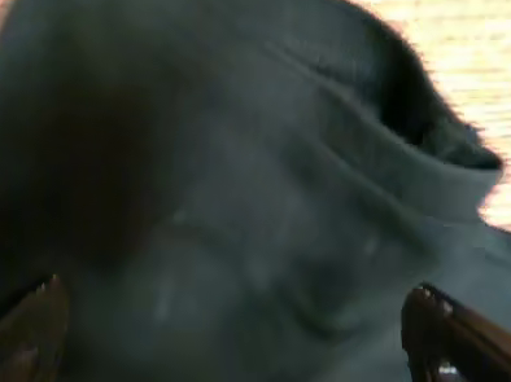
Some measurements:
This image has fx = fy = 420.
(1) Compute the lateral displacement of the collar at (x=406, y=137) from the center of the fingertips.
Solution: Taken left-right from the claw, the collar at (x=406, y=137) is located 57 mm to the right.
(2) Which vertical way does the arm shift, in its camera's picture, to aim straight at the collar at (x=406, y=137)?
Solution: In the gripper's camera frame, the direction toward the collar at (x=406, y=137) is up.
(3) By how much should the gripper move forward to bring its tips level with the collar at (x=406, y=137)?
Solution: Counting only the direction the gripper points, the collar at (x=406, y=137) is ahead of the jaw tips by 57 mm.
